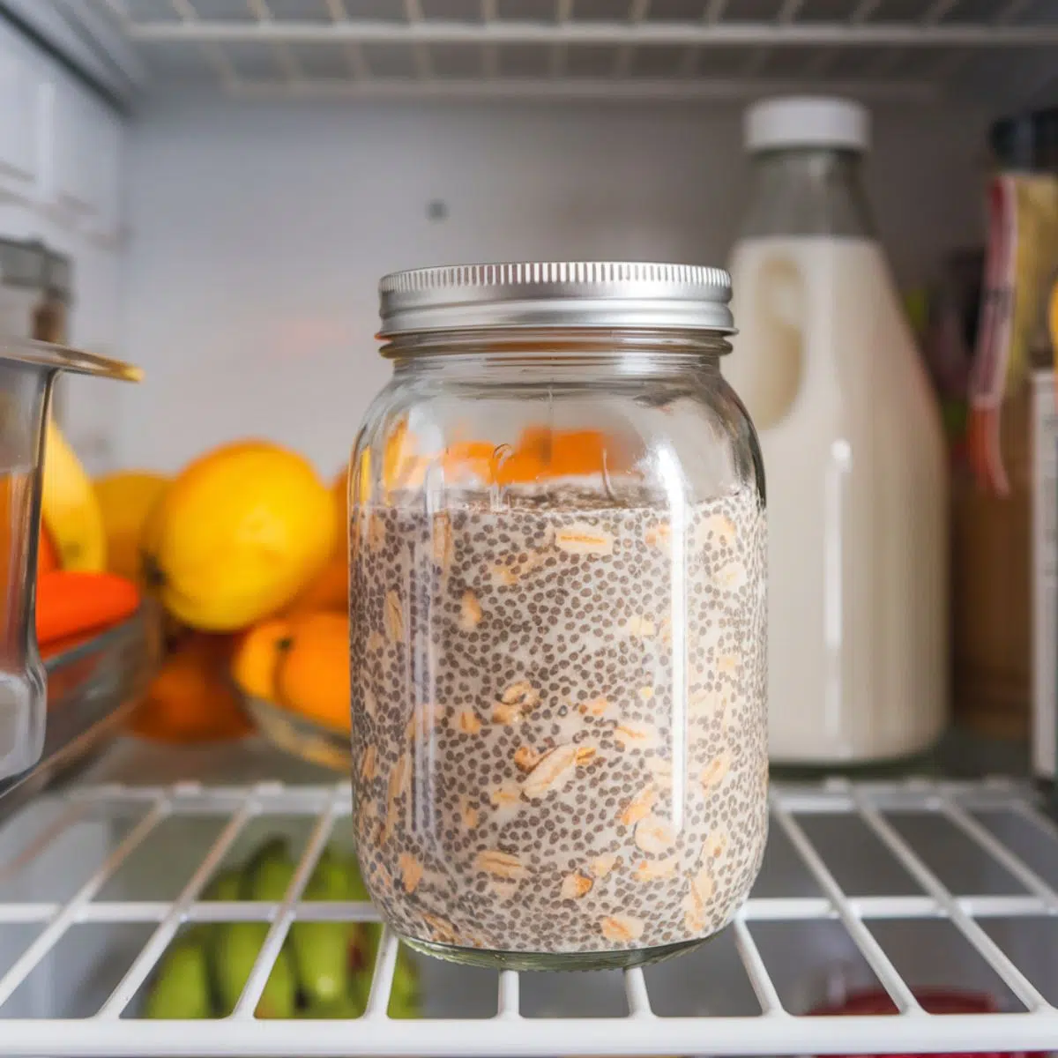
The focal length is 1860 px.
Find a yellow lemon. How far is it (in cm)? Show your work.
Location: (237, 536)
Edge pixels: (163, 604), (311, 469)
Apparent span = √((311 - 163)² + (604 - 469)²) = 200 px
Physical span ≈ 6.3 cm
Distance from the camera = focal length × physical span / apparent span = 1860 × 6.3 / 200 = 58.6 cm
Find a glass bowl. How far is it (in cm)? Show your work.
Location: (301, 735)
Edge pixels: (243, 699), (351, 762)
Apparent span = √((351 - 243)² + (762 - 699)²) = 125 px
Physical span ≈ 3.9 cm
Distance from the camera = focal length × physical span / apparent span = 1860 × 3.9 / 125 = 58.0 cm
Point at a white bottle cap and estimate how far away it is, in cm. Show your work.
Location: (808, 123)
Edge pixels: (745, 123), (869, 122)
Apparent span = √((869 - 745)² + (123 - 122)²) = 124 px
Physical span ≈ 4.1 cm
Distance from the camera = focal length × physical span / apparent span = 1860 × 4.1 / 124 = 61.5 cm
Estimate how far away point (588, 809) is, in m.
0.445
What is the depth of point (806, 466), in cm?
59.0
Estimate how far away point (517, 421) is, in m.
0.468
